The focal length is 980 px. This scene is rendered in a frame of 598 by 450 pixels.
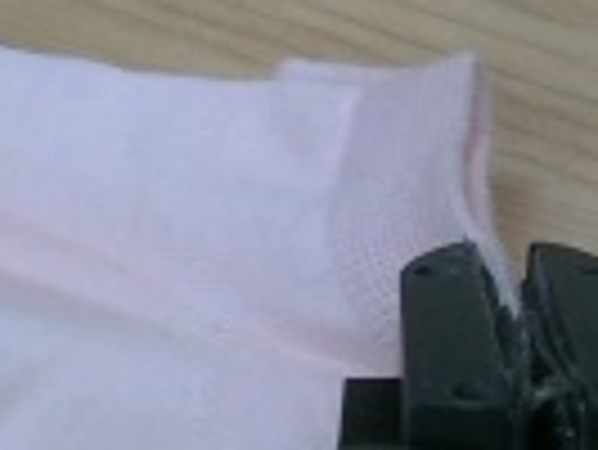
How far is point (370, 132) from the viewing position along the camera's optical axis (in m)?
0.13

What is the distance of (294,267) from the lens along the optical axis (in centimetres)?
11.9

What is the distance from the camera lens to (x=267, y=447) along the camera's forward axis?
4.00 inches

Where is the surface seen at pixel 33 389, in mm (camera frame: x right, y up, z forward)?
(-30, -19, 118)

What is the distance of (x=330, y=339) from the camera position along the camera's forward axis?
113 millimetres

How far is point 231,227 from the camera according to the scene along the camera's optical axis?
0.12 m

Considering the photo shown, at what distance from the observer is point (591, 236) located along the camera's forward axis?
0.13m

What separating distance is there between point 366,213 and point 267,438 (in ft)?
0.10

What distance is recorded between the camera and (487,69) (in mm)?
150

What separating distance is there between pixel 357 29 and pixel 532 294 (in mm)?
81

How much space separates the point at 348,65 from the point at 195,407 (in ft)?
0.23

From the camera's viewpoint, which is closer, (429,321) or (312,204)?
(429,321)

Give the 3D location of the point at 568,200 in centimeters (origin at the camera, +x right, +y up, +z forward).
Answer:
(3.8, 0.3, 13.4)

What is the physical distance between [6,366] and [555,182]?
0.08m

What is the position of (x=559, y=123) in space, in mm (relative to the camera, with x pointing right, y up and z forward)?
(38, 15, 141)

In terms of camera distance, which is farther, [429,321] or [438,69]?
[438,69]

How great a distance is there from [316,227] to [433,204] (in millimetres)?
15

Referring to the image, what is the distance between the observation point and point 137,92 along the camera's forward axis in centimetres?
15.2

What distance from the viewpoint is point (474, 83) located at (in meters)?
0.14

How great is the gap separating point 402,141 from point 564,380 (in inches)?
2.13
